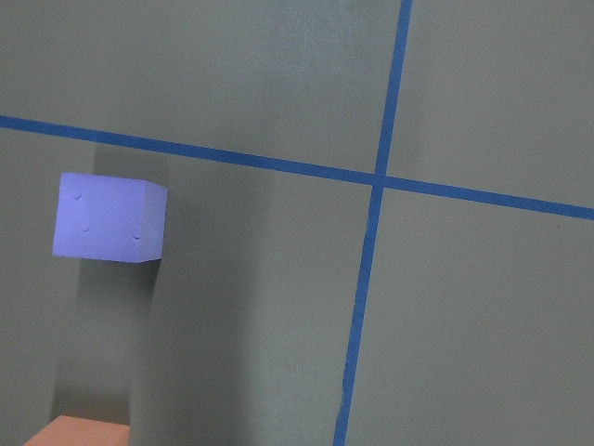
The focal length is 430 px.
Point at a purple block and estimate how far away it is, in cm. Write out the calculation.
Pixel: (109, 218)
Endpoints: (58, 213), (163, 223)
Span in the image = √((163 − 58)² + (223 − 213)²) = 105 px
Actual span ≈ 7.7 cm
Depth = focal length × actual span ÷ span in the image = 430 × 7.7 ÷ 105 = 31.5 cm
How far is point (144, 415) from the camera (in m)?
0.364
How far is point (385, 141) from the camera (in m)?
0.375
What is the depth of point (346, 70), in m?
0.376
